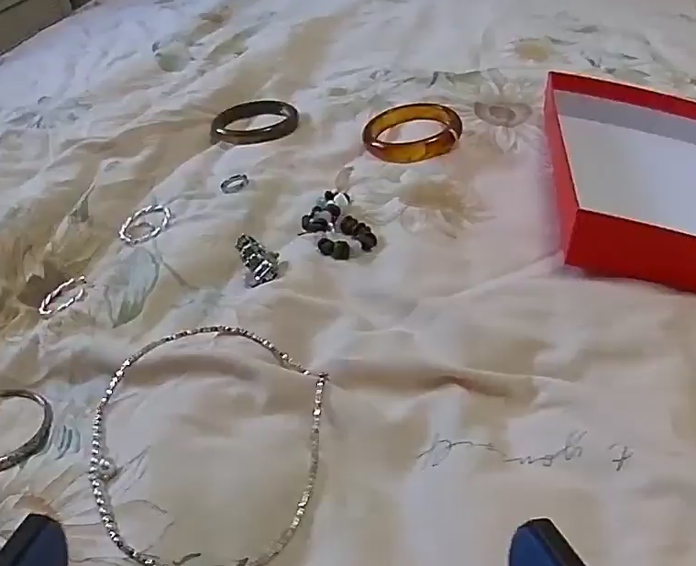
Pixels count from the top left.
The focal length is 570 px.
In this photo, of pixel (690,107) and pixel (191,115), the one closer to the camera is pixel (690,107).
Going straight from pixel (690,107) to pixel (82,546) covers 518 mm.
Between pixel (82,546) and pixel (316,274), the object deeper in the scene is pixel (316,274).
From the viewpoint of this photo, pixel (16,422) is 250 mm away.
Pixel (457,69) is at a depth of 556 mm.
